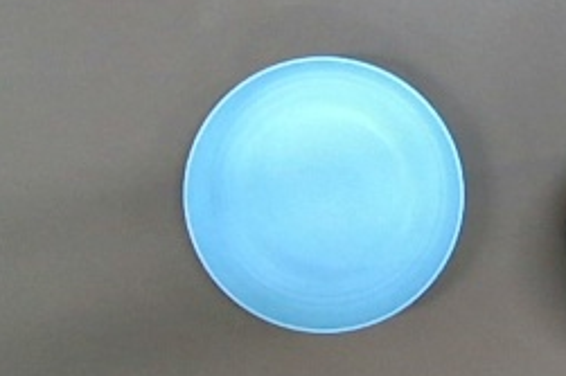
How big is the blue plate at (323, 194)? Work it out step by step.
Physical size ≈ 20.4 cm
Edges: (183, 194), (465, 194)
Size in the image = 465 - 183 = 282 px
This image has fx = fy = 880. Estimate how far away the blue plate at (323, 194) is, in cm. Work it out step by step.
Depth = focal length · physical size / size in the image = 880 · 20.4 / 282 = 63.7 cm
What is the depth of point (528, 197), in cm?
65.1
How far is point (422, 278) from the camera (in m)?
0.639
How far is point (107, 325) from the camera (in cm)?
66.7
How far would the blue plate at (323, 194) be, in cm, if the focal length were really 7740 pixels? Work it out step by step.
Depth = focal length · physical size / size in the image = 7740 · 20.4 / 282 = 559.9 cm
